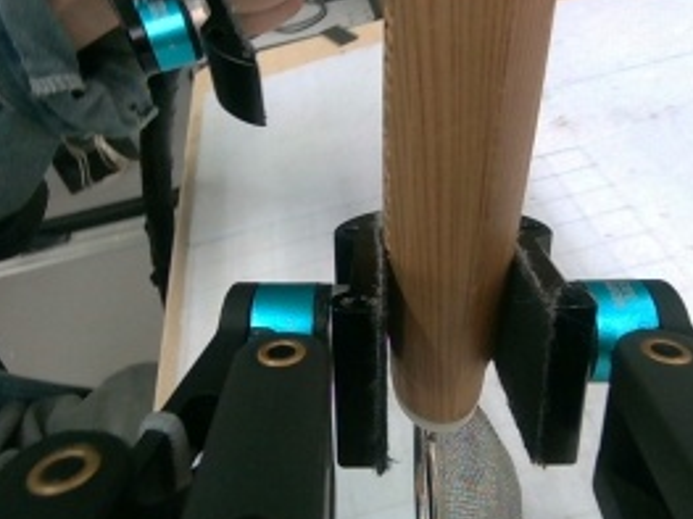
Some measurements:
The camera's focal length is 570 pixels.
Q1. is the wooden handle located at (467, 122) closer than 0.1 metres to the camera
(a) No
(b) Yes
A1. b

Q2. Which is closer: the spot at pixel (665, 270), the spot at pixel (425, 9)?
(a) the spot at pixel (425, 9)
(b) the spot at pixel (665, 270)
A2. a

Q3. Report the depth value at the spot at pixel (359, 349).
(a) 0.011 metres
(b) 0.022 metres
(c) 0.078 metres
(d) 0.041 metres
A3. c

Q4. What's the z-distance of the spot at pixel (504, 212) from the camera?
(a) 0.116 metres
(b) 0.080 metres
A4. b

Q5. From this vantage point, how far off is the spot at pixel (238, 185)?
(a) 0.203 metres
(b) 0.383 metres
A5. b

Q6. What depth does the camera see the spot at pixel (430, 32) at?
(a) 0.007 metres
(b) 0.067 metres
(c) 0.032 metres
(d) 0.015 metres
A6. b

